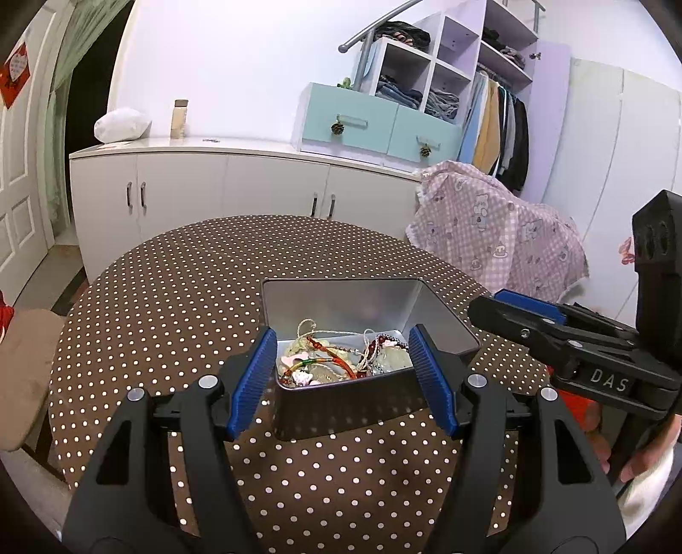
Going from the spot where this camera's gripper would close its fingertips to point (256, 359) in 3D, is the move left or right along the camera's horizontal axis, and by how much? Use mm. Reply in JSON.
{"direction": "left", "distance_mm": 30}

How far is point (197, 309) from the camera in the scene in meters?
0.225

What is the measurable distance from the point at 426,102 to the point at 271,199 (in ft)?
2.608

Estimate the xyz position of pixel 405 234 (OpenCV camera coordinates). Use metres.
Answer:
(0.281, -0.133, 1.161)

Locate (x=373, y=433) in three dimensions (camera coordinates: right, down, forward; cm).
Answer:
(2.2, 12.0, 15.7)

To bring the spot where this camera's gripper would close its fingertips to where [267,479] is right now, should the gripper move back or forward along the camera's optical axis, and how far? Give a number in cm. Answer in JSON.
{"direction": "back", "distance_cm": 1.8}

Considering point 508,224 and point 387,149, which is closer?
point 508,224

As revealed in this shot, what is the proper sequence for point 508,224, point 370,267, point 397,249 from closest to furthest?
point 370,267
point 397,249
point 508,224

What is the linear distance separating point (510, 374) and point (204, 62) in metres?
1.588

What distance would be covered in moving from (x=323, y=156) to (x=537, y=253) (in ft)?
2.964

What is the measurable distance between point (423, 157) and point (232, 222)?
38.00 inches

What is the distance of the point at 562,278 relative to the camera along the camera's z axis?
854 millimetres

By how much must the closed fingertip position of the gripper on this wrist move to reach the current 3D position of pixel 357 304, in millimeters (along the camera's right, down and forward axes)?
(13, 0, 90)

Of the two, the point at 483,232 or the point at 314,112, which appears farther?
the point at 314,112

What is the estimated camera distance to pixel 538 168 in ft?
3.610

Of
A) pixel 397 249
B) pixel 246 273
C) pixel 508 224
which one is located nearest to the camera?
pixel 246 273

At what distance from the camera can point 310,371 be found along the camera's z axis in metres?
0.188

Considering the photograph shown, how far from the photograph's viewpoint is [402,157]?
107.6 cm

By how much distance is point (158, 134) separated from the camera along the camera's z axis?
1.017 metres

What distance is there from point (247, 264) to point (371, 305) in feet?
0.559

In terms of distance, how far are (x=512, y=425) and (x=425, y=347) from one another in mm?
44

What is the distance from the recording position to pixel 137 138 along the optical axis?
0.899m

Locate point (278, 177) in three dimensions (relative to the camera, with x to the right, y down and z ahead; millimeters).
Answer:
(-233, -313, 899)

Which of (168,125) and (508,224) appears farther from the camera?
(168,125)

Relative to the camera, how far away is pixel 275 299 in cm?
19.1

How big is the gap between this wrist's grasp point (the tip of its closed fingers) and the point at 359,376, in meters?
0.084

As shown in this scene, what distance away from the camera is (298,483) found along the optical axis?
0.376 ft
